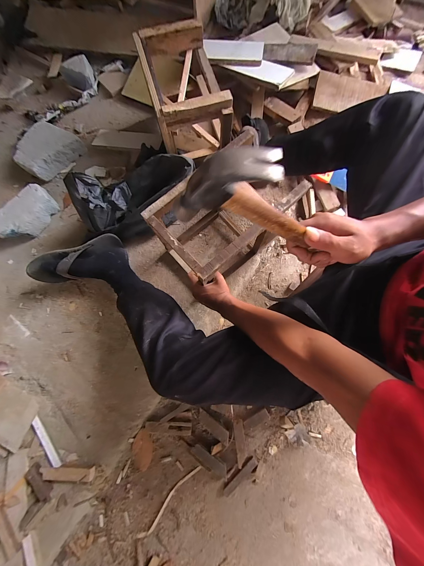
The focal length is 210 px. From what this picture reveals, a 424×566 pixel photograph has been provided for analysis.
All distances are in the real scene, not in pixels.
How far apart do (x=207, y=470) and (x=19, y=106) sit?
152.7 cm

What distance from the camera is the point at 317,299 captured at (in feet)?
1.31

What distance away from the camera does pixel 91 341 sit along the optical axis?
0.66 metres

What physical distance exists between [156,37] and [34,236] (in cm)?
74.6

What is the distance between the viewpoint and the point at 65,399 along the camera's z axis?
2.049ft

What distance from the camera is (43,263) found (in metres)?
0.62

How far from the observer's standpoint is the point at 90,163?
82.5cm

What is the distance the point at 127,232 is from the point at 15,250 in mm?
418

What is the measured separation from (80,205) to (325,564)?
1194mm

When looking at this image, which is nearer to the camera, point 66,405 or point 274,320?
point 274,320

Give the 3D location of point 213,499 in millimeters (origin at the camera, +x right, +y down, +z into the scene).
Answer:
(5, 600, 582)

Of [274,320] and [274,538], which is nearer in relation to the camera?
[274,320]

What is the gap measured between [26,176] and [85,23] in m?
0.77

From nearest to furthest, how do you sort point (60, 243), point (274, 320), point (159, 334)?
point (274, 320), point (159, 334), point (60, 243)

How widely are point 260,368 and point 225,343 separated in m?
0.08

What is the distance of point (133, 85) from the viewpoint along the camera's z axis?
2.793 ft

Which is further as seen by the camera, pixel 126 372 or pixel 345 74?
pixel 345 74

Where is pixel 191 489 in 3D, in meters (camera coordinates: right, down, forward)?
(-0.058, 0.579, 0.589)

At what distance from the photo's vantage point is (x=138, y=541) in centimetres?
56.7

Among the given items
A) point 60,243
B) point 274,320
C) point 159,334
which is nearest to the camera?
point 274,320

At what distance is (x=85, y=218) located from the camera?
66.2 centimetres

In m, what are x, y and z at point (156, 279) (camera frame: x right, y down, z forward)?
(-0.187, -0.011, 0.701)

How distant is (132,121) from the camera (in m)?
0.87
